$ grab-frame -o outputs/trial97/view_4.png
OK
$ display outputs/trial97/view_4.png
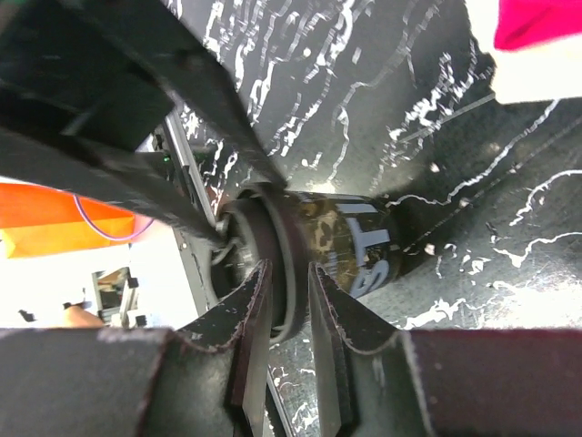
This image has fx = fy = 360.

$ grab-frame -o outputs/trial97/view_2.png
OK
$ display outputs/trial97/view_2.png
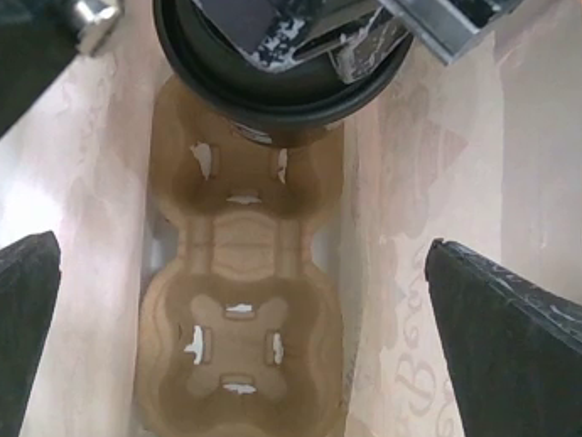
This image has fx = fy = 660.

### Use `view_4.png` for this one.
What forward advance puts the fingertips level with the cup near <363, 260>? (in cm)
3.1 cm

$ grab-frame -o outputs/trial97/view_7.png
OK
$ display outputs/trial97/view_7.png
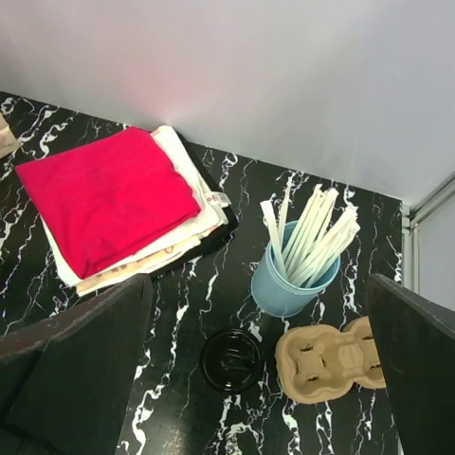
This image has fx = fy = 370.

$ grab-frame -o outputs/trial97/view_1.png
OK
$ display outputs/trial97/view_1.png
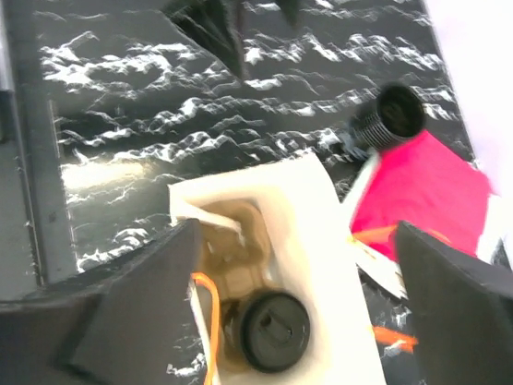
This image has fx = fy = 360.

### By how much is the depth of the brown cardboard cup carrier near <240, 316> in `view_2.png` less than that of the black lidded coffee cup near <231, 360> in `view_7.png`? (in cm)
15.8 cm

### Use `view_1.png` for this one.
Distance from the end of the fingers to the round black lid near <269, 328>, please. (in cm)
28.0 cm

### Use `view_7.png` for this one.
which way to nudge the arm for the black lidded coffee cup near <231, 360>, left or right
Left

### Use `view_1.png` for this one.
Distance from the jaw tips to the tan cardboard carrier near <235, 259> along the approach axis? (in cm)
15.5 cm

